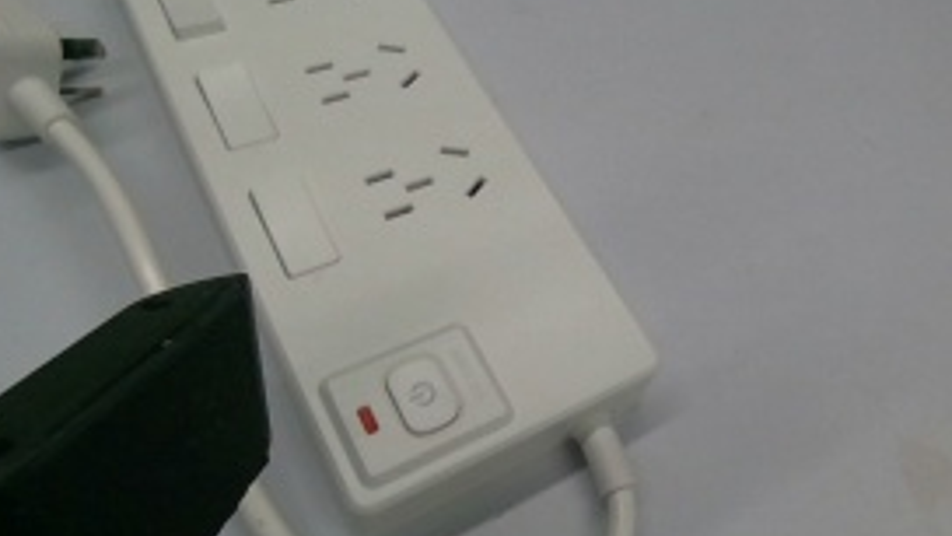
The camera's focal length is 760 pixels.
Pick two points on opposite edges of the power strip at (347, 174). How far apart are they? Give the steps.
Actual size ≈ 8.3 cm
Edges: (228, 235), (491, 103)
Size in the image = √((491 − 228)² + (235 − 103)²) = 294 px
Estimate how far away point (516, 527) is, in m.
0.193
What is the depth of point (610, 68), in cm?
27.4
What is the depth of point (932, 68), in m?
0.315
